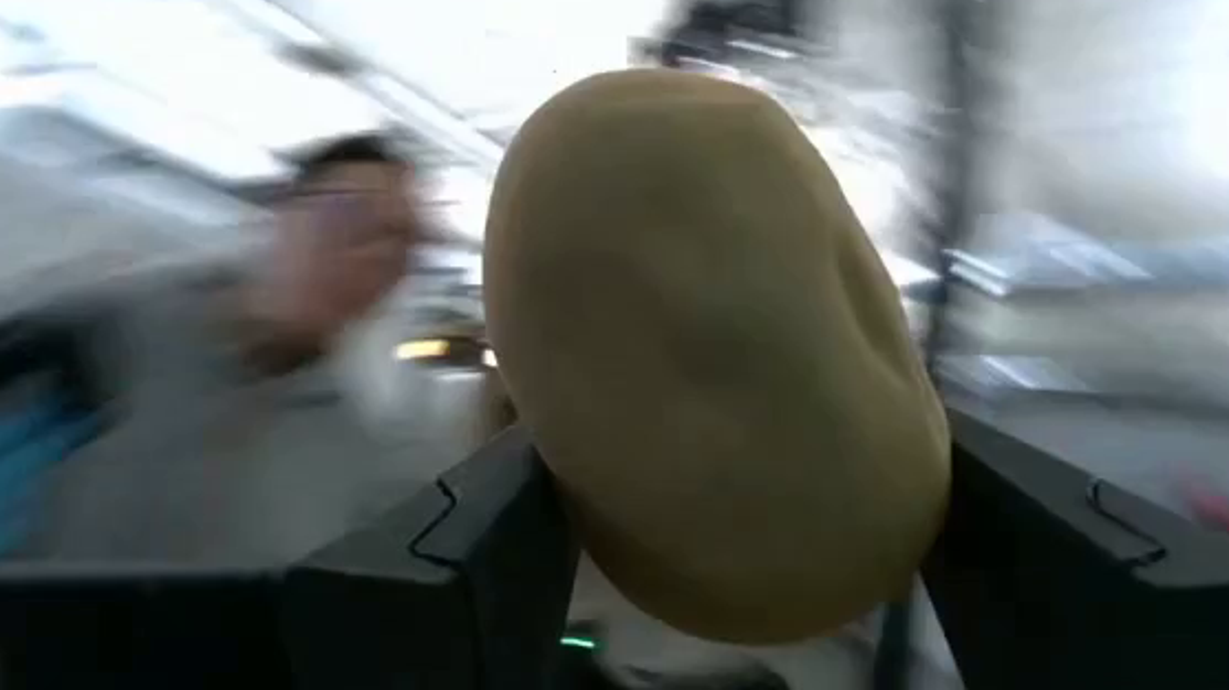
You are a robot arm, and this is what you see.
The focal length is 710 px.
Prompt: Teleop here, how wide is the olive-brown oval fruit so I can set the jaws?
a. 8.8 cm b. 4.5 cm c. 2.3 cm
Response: b

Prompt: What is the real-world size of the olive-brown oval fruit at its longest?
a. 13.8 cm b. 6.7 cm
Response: b

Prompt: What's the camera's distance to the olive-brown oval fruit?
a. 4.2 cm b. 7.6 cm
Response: b

